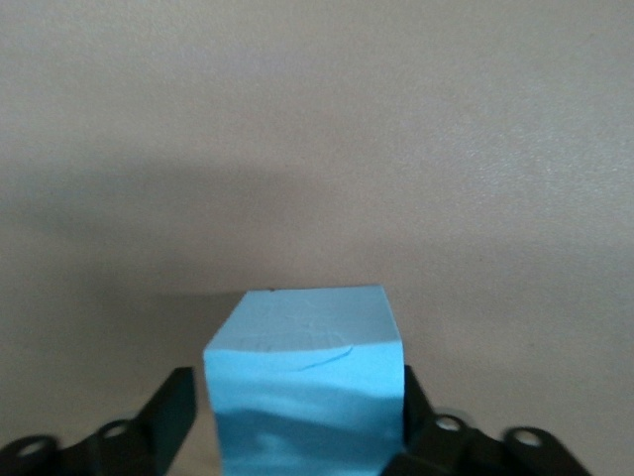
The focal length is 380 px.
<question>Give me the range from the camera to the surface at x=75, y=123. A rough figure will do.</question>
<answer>approx. 16cm</answer>
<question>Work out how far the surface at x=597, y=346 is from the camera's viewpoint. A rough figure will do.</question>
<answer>approx. 17cm</answer>
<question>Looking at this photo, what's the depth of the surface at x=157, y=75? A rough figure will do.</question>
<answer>approx. 16cm</answer>
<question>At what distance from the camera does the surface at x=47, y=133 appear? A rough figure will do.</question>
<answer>approx. 16cm</answer>
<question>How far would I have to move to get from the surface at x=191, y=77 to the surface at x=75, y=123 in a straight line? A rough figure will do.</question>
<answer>approx. 5cm</answer>
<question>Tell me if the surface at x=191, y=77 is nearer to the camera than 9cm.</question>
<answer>no</answer>
